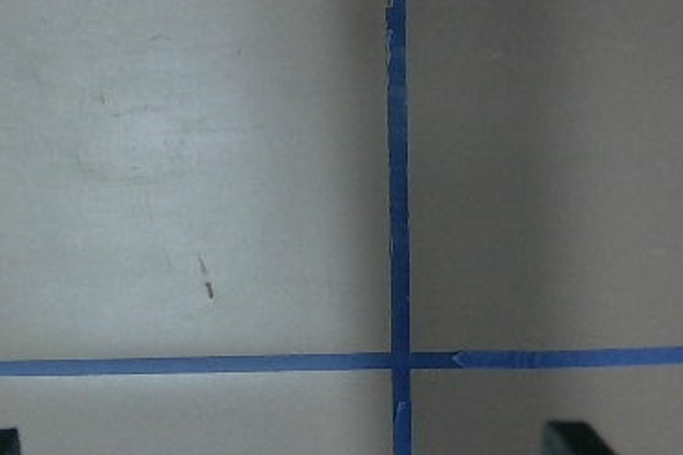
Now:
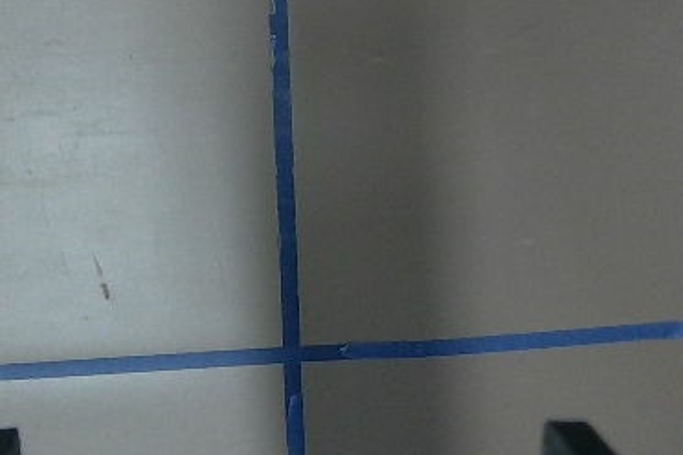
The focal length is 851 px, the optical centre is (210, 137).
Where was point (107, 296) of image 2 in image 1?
[211, 295]
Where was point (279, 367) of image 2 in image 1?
[387, 373]
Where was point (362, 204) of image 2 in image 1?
[480, 208]
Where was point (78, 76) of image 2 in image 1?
[184, 71]
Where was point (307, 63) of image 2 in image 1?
[425, 59]
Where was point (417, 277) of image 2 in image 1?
[537, 286]
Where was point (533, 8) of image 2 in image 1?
[677, 0]
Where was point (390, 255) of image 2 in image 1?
[508, 262]
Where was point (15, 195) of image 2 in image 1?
[120, 191]
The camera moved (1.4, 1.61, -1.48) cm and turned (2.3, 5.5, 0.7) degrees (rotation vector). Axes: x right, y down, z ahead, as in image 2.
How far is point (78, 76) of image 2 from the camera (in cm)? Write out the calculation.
In image 1: (184, 71)
Lens distortion: small
Without the rotation = (184, 71) rotated by (-2.3, -5.5, -0.7) degrees = (101, 106)
Shift in y = 106 - 76 = 30 px
Pixels from centre = 106 - 137 = -31 px
Depth = (focal length * move down - pixels from centre * move ahead) / shift = (851 * 1.61 - (-31) * (-1.48)) / 30 = (1370.11 - 45.88) / 30 = 1324.23 / 30 = 44.1 cm
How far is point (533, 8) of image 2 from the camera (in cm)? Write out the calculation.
In image 1: (677, 0)
Lens distortion: small
Without the rotation = (677, 0) rotated by (-2.3, -5.5, -0.7) degrees = (572, 35)
Shift in x = 572 - 533 = 39 px
Pixels from centre = 572 - 210 = 362 px
Depth = (focal length * move right - pixels from centre * move ahead) / shift = (851 * 1.4 - 362 * (-1.48)) / 39 = (1191.4 - (-535.76)) / 39 = 1727.16 / 39 = 44.3 cm
